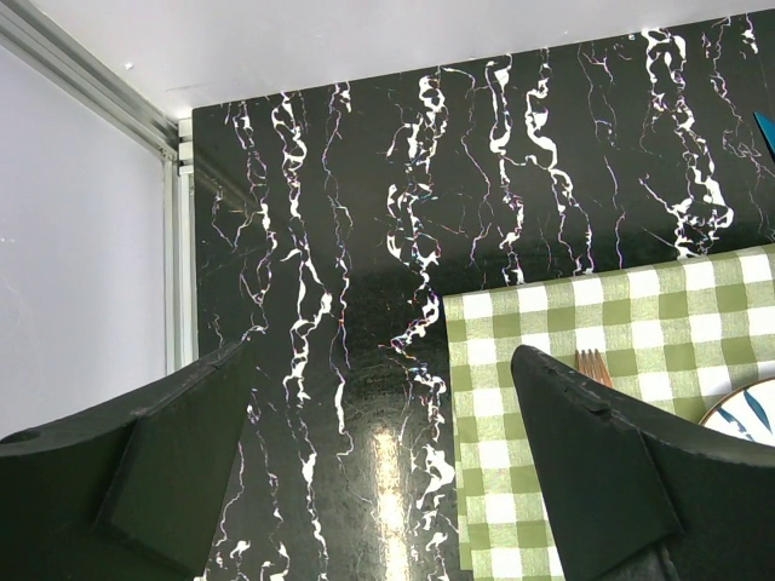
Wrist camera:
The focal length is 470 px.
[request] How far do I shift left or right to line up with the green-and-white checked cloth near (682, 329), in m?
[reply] From here, 0.267 m to the right.
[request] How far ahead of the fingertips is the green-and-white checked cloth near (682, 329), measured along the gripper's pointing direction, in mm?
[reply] 171 mm.
